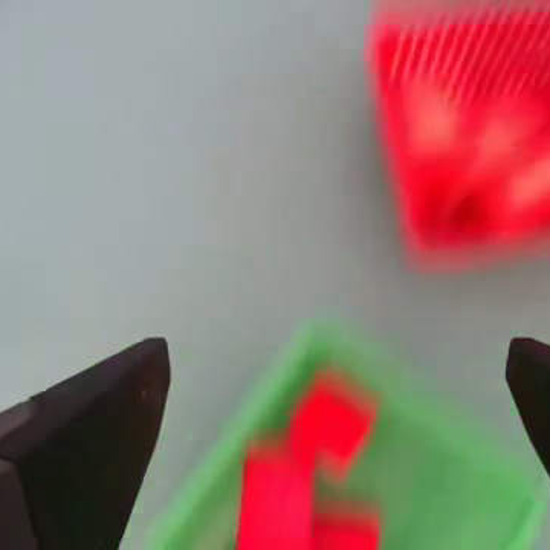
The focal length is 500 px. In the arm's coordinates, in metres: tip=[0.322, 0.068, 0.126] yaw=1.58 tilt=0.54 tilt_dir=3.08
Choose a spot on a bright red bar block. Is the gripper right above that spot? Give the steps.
Bright red bar block: pixel (332, 420)
Where the gripper would land: (306, 370)
Error right in the image ~ 0.009 m
Error up in the image ~ -0.021 m
Image right, in the arm's axes = (cos(yaw), sin(yaw)) = (cos(1.58), sin(1.58)) = (-0.009, 1.000)
Image up, in the arm's axes = (-sin(yaw), cos(yaw)) = (-1.000, -0.009)
Move = error right * image right + error up * image up = 0.009 * (-0.009, 1.000) + (-0.021) * (-1.000, -0.009) = (0.021, 0.009) m
Goal = tip + move = (0.322, 0.068) + (0.021, 0.009) = (0.343, 0.077) m
Distance to move = sqrt(0.021**2 + 0.009**2) = 0.023 m
Lined up (within 0.02 m)? 0.023 >= 0.02, so no
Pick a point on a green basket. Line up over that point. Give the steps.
Green basket: pixel (459, 497)
Where the gripper would land: (306, 370)
Error right in the image ~ 0.070 m
Error up in the image ~ -0.060 m
Image right, in the arm's axes = (cos(yaw), sin(yaw)) = (cos(1.58), sin(1.58)) = (-0.009, 1.000)
Image up, in the arm's axes = (-sin(yaw), cos(yaw)) = (-1.000, -0.009)
Move = error right * image right + error up * image up = 0.070 * (-0.009, 1.000) + (-0.060) * (-1.000, -0.009) = (0.059, 0.071) m
Goal = tip + move = (0.322, 0.068) + (0.059, 0.071) = (0.381, 0.139) m
Distance to move = sqrt(0.059**2 + 0.071**2) = 0.092 m
Lined up already (within 0.02 m)? 0.092 >= 0.02, so no
